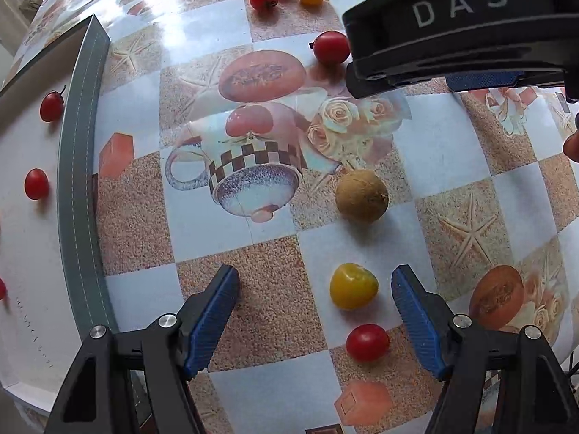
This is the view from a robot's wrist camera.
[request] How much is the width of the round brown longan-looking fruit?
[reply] 2.4 cm.
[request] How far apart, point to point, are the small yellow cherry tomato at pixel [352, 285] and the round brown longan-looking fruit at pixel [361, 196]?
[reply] 3.9 cm.
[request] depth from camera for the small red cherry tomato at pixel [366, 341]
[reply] 10.5 cm.
